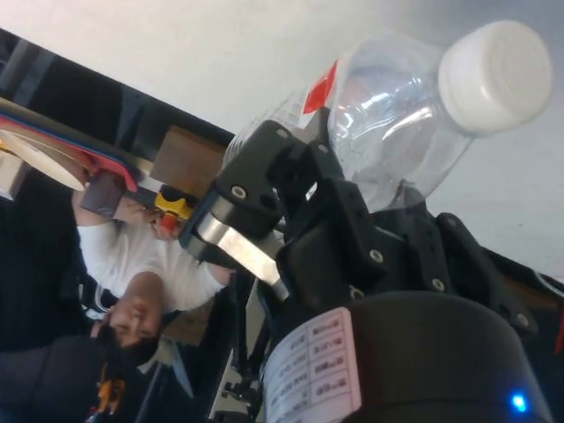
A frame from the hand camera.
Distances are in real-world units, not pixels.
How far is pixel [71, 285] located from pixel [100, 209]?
About 0.89 m
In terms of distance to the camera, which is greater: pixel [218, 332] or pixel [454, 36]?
Pixel [218, 332]
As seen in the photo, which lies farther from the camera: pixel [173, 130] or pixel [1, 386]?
Pixel [1, 386]
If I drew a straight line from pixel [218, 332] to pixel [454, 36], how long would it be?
About 3.37 m
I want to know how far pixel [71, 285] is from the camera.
About 2.06 m
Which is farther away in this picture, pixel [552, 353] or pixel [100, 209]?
Pixel [100, 209]
